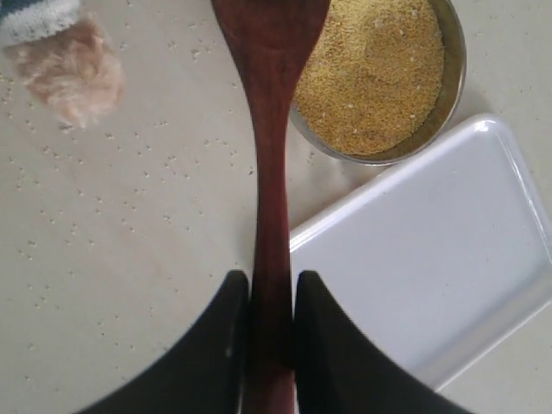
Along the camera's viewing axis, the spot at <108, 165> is 0.306 metres out.
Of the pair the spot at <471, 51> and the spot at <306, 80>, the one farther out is the spot at <471, 51>.
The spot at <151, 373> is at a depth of 0.070 metres.
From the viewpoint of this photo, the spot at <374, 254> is 0.367 metres away.
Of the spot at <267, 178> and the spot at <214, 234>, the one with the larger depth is the spot at <214, 234>.
